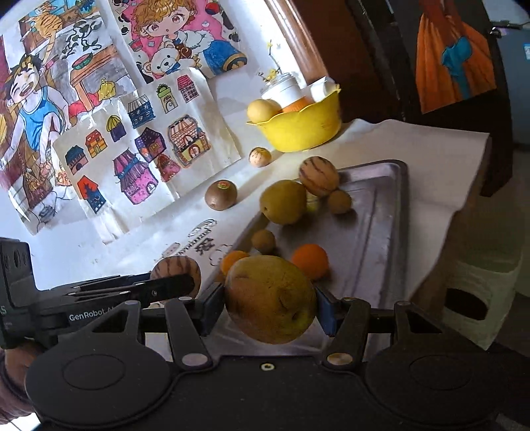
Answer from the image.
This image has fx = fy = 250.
### The brownish-green fruit at pixel 269,297 — how wide is it in reality?
(A) 2.7 cm (B) 4.5 cm
(B) 4.5 cm

### What's the distance from my viewpoint to the metal tray?
(A) 43.6 cm (B) 156.8 cm (C) 23.0 cm (D) 82.7 cm
(C) 23.0 cm

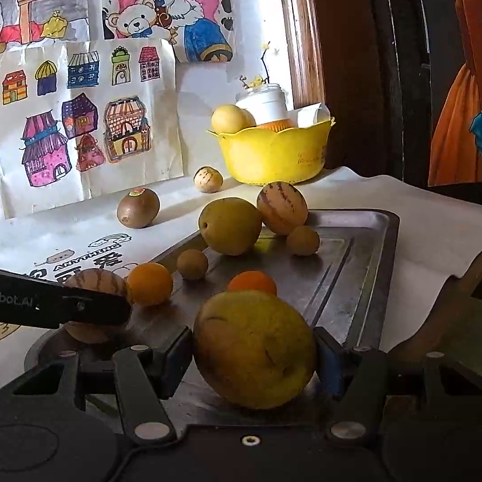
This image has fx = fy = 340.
### What's the distance from my viewpoint to the metal tray?
(A) 46.5 cm (B) 24.1 cm
(B) 24.1 cm

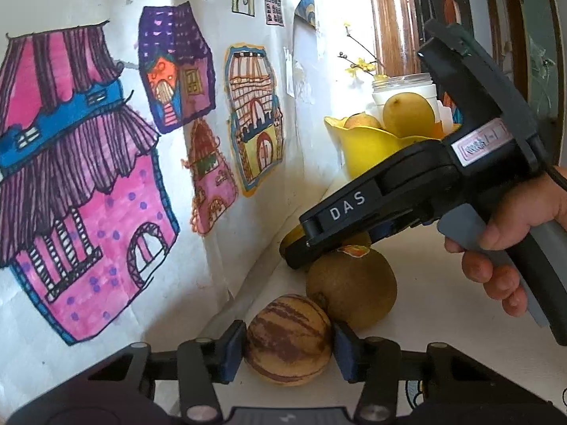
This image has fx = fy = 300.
### What's the distance from my viewpoint to the sticker at pixel 489,137?
(A) 17.1 cm (B) 27.5 cm (C) 10.7 cm
(C) 10.7 cm

